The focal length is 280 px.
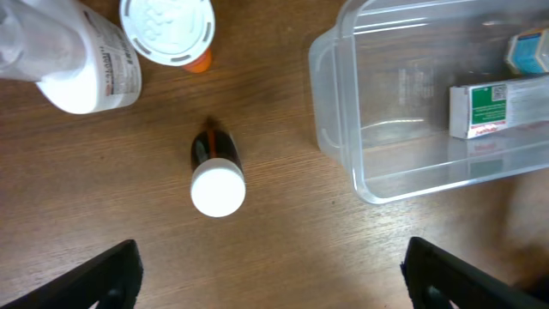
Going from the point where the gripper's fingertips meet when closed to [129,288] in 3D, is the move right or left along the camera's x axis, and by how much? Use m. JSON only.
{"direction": "left", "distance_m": 0.046}

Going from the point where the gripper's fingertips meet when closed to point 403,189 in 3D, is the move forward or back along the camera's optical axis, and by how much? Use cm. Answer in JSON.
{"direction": "forward", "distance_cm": 10.0}

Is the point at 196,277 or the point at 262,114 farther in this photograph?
the point at 196,277

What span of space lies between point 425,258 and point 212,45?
223mm

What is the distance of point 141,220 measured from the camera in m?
0.26

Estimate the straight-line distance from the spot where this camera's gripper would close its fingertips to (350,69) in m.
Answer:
0.12

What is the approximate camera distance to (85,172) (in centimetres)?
24.2

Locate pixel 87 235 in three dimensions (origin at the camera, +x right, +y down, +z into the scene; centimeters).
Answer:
(-17.3, 7.4, 25.5)

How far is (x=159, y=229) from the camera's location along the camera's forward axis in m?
0.27

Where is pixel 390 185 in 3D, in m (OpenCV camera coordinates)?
(0.084, 0.022, 0.202)

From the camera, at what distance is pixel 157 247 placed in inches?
10.66

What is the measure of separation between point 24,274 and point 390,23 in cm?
41.2

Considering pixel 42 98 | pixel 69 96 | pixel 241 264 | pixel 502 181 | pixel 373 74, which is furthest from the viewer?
pixel 502 181

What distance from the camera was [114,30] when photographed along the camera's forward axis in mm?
189

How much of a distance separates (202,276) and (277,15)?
0.26m

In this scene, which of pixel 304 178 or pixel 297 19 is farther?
pixel 304 178

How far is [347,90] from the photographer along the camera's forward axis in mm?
168

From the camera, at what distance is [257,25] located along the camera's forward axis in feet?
0.79

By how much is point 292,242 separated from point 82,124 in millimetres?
227

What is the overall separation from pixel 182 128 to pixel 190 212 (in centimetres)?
8.2

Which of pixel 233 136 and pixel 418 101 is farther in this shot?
pixel 418 101

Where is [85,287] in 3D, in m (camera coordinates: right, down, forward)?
(-0.047, 0.033, 0.068)

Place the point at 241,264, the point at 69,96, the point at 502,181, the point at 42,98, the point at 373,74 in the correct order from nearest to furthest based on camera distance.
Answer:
the point at 69,96, the point at 42,98, the point at 373,74, the point at 241,264, the point at 502,181

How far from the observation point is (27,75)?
0.360 feet

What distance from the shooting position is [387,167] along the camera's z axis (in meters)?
0.30

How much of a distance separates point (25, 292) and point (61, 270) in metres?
0.04

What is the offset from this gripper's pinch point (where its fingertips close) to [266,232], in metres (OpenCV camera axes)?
(-0.008, 0.046, 0.194)
